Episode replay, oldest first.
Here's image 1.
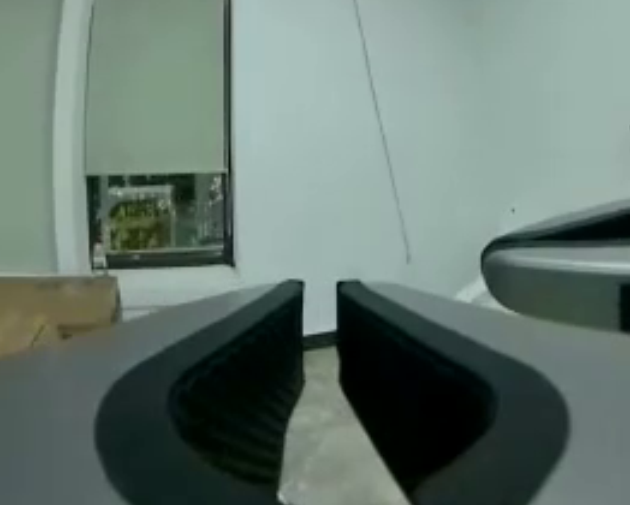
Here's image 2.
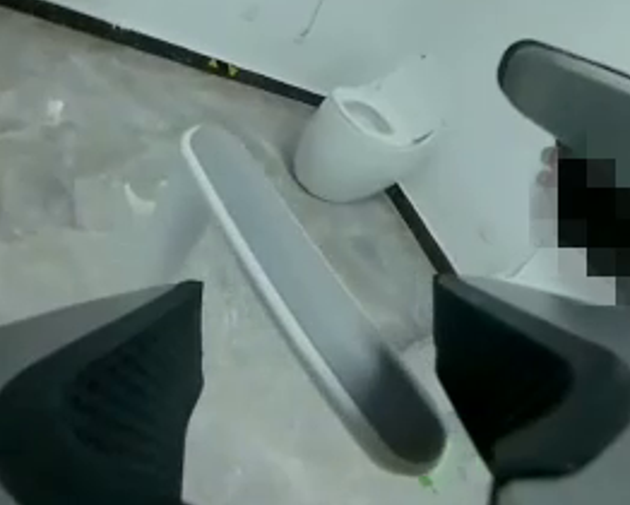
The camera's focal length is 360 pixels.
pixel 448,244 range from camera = 1.82m
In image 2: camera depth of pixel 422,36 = 1.76m
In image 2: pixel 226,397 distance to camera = 0.93m
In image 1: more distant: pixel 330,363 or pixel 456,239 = pixel 456,239
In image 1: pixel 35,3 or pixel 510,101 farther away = pixel 510,101
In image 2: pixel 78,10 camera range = 1.11m
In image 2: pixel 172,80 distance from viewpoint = 1.41m
